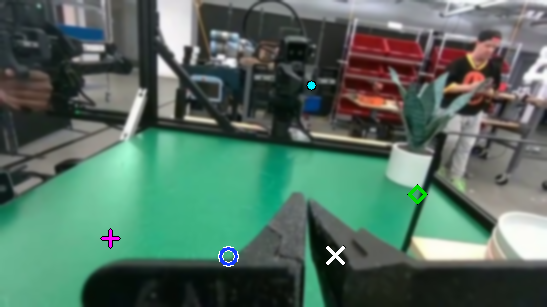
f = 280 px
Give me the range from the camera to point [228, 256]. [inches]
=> 12.9
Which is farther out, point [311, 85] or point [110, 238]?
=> point [311, 85]
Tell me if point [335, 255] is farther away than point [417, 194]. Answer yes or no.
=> No.
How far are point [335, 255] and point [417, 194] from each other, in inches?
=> 22.4
